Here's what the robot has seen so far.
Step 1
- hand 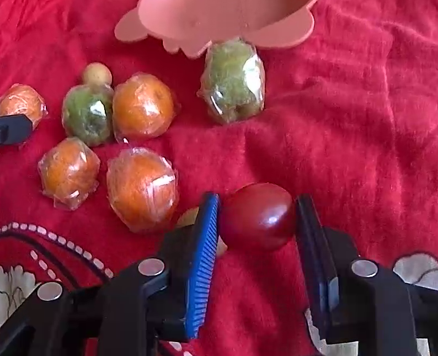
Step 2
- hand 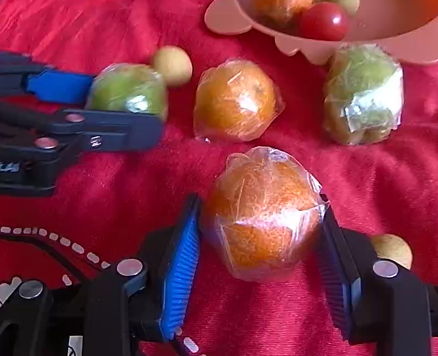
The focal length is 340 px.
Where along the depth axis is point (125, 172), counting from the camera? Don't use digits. one hundred sixty-nine millimetres
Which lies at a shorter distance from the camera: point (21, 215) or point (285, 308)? point (285, 308)
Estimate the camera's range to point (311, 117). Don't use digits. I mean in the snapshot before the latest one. one hundred seventy-eight millimetres
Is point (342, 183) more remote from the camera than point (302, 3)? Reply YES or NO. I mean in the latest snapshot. NO
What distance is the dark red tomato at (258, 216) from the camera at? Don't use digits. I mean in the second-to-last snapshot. one hundred fifteen millimetres
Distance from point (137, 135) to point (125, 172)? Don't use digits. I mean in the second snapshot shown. twenty-seven millimetres
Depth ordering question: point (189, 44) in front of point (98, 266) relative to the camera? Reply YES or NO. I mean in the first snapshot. NO
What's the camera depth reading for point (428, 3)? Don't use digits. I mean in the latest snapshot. one hundred sixty-four millimetres
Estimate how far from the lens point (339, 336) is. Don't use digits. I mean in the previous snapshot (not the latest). sixty-six millimetres
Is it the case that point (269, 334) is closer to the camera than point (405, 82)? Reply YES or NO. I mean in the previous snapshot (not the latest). YES
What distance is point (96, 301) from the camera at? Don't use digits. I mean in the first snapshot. seventy-four millimetres
